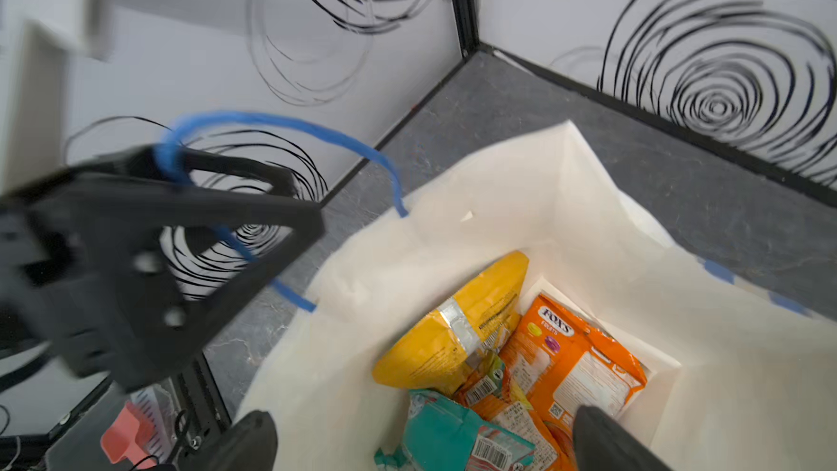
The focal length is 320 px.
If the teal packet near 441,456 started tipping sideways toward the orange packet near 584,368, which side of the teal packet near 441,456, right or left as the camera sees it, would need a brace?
Right
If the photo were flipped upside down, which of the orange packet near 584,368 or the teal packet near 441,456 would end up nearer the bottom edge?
The orange packet
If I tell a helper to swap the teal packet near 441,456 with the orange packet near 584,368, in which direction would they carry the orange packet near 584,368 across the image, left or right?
Left
